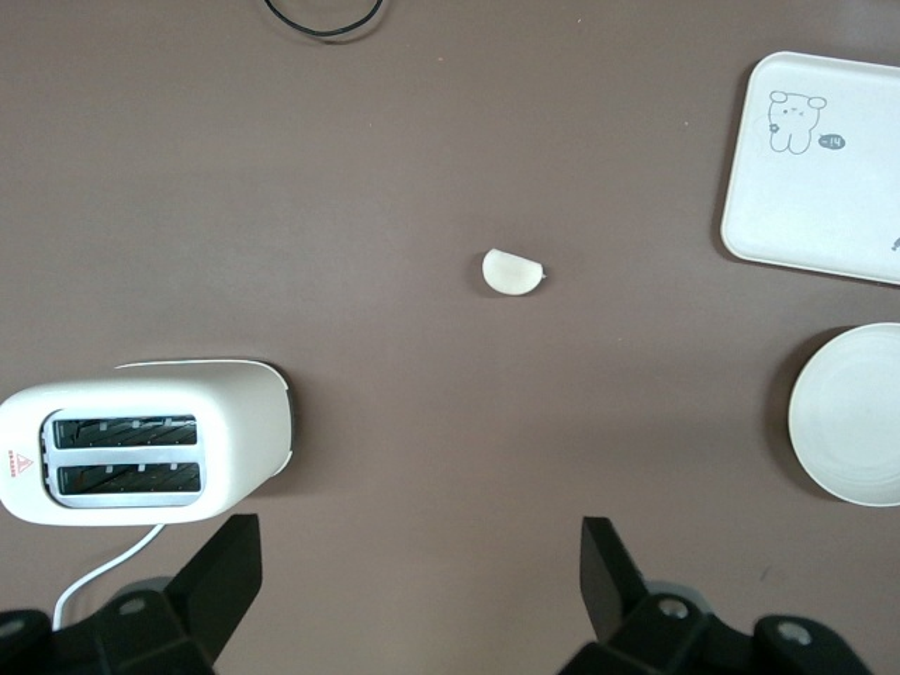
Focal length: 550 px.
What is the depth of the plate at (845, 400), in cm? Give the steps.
Physical span ~ 18.1 cm
Opposite edges: (844, 333), (844, 498)
Span in pixels = 498 - 333 = 165 px
Depth = focal length * physical span / span in pixels = 550 * 18.1 / 165 = 60.3 cm
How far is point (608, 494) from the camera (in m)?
0.610
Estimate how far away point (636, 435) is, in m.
0.605
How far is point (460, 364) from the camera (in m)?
0.608
